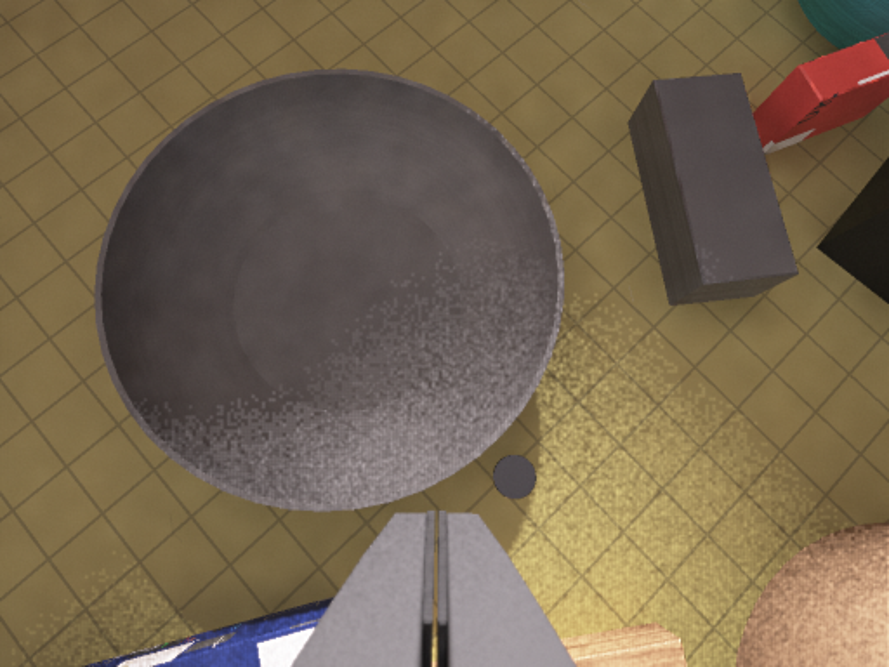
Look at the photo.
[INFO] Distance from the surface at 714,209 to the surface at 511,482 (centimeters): 14.2
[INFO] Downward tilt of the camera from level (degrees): 76
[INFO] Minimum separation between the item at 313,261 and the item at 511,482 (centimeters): 3.1
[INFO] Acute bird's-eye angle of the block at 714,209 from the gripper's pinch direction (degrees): 82
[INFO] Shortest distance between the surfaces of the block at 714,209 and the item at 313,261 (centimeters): 6.1
